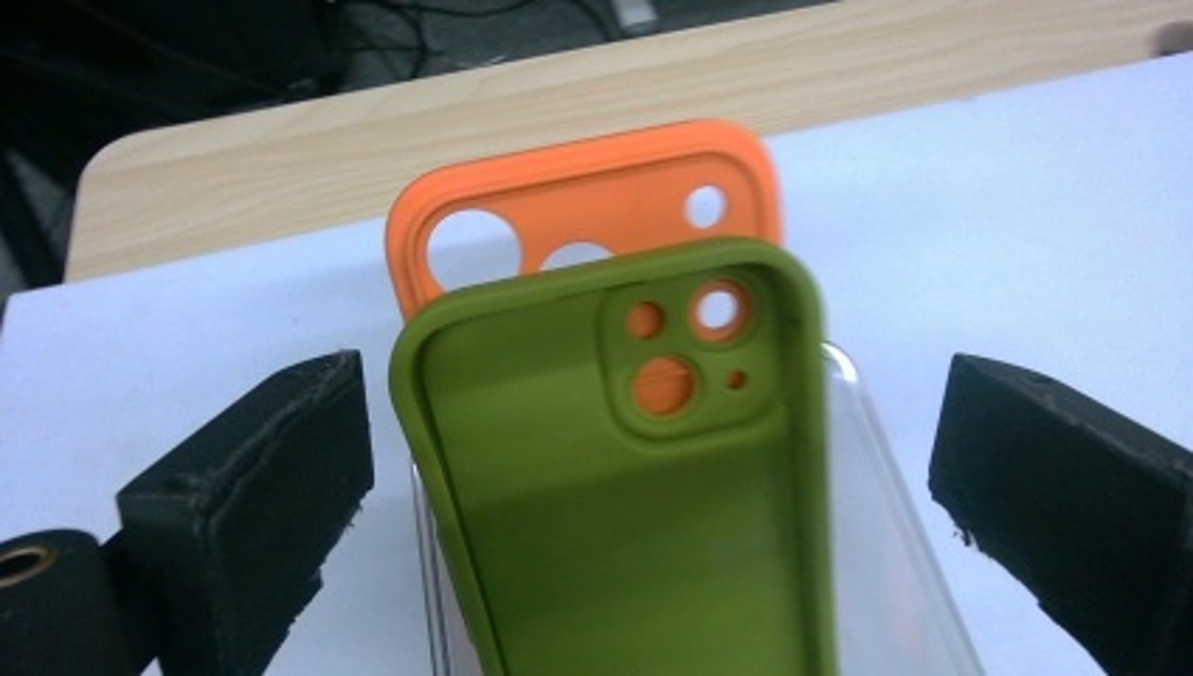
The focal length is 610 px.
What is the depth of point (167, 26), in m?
0.992
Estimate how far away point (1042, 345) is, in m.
0.218
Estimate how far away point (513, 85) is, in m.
0.311
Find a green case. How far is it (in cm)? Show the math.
Pixel: (606, 387)
Edges: (421, 472), (825, 455)
Apparent size = √((825 - 421)² + (472 - 455)²) = 404 px
True size ≈ 7.7 cm
Depth = focal length × true size / apparent size = 610 × 7.7 / 404 = 11.6 cm
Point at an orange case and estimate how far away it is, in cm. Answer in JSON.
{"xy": [597, 190], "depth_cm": 11.5}
